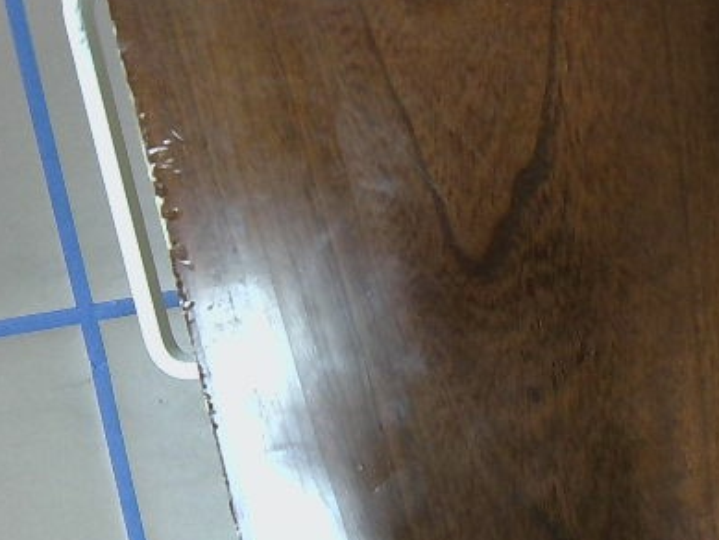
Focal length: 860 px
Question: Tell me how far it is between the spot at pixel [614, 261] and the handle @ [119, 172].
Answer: 19.5cm

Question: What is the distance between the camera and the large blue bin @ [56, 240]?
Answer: not visible

